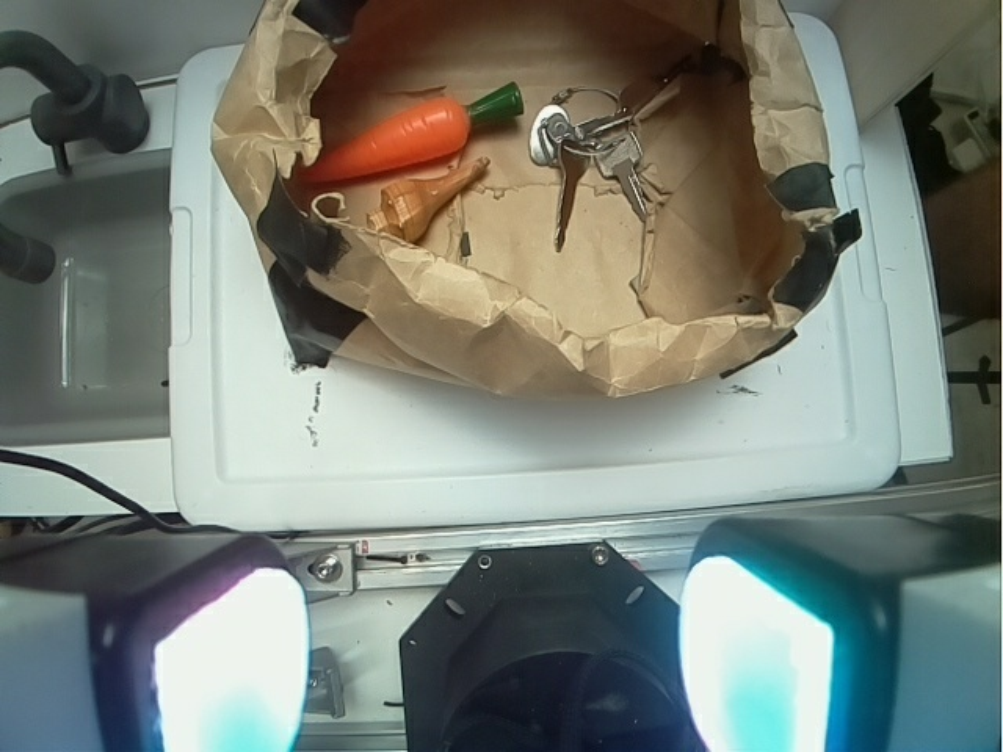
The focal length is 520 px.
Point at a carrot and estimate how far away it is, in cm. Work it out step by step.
Pixel: (400, 141)
Opposite edges: (405, 111), (421, 165)
Span in the image = √((421 - 405)² + (165 - 111)²) = 56 px
Real span ≈ 3.0 cm
Distance = focal length × real span / span in the image = 520 × 3.0 / 56 = 27.9 cm
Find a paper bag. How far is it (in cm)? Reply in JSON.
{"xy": [516, 337], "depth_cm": 18.1}
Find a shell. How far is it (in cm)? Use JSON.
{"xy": [422, 201], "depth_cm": 27.0}
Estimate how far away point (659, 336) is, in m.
0.183
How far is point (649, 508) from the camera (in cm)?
27.2
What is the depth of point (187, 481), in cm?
27.8
